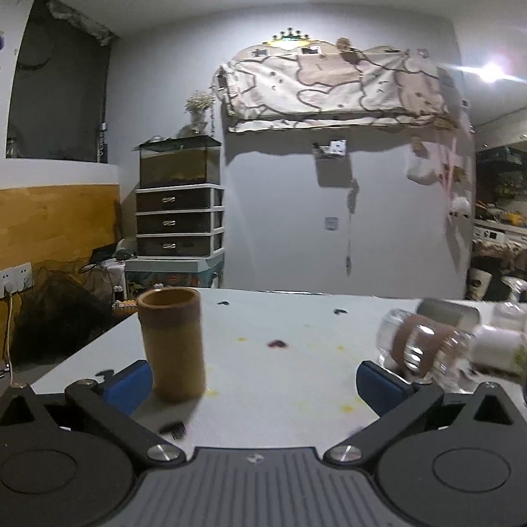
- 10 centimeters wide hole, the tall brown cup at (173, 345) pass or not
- Yes.
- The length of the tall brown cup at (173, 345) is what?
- Approximately 13.7 centimeters.
